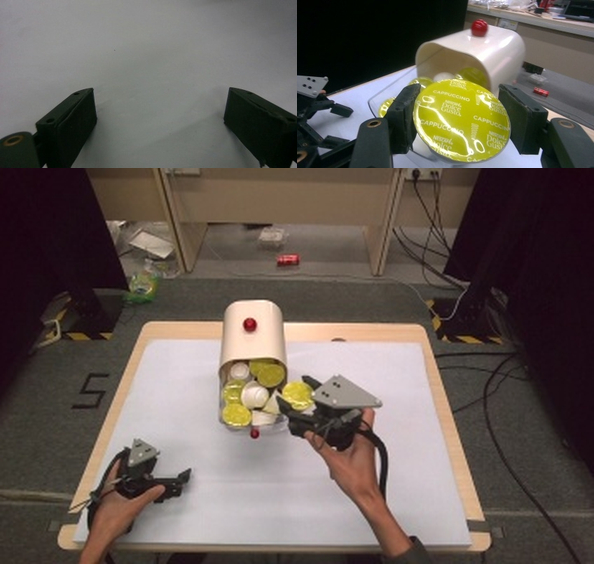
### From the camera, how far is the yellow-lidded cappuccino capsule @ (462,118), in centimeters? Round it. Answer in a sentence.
The camera is 8 cm from the yellow-lidded cappuccino capsule @ (462,118).

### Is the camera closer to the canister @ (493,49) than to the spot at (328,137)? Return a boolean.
True

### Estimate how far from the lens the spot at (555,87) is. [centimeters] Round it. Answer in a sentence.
That's 184 cm.

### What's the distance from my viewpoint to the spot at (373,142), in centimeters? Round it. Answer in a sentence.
It's roughly 6 cm from the lens.

